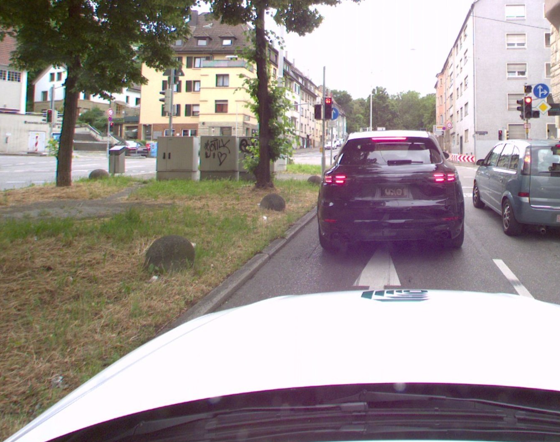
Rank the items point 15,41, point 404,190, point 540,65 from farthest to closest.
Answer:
point 540,65 > point 15,41 > point 404,190

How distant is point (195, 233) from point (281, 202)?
2292 millimetres

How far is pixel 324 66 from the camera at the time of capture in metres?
15.3

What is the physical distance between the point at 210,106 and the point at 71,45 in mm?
40391

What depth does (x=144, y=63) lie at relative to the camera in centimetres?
1062

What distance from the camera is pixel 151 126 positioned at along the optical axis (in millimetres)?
55024

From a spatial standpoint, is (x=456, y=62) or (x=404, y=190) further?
(x=456, y=62)

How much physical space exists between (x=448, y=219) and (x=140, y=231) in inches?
159

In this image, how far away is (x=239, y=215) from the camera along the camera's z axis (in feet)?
23.6

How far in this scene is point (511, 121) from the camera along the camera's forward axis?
30913mm

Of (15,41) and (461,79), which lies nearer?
(15,41)

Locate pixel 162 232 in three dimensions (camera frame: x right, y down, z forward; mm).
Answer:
(-1495, 97, 6257)

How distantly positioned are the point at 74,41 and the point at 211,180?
4338mm

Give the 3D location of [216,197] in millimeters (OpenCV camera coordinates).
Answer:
(-1293, -553, 9628)

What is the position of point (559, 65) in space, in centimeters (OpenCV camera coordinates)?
(1126, -604, 1374)

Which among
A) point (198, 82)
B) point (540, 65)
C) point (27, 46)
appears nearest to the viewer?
point (27, 46)

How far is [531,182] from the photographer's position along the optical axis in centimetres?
548

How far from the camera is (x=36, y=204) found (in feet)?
32.2

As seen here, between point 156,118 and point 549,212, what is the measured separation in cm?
5437

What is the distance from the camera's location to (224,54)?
5132 cm

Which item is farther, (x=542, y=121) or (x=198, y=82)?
(x=198, y=82)

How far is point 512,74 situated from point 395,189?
3735cm

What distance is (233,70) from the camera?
157ft
